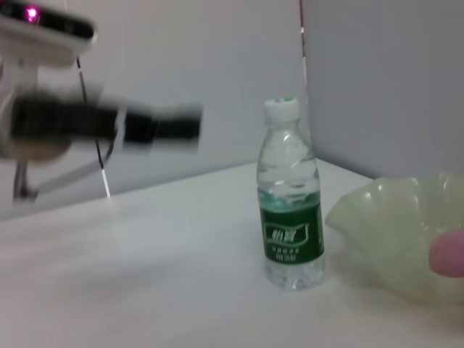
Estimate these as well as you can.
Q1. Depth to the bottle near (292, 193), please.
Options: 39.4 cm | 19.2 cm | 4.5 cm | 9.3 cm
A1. 39.4 cm

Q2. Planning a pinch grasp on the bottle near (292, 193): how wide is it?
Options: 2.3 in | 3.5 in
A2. 2.3 in

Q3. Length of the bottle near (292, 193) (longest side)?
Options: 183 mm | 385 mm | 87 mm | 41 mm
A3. 183 mm

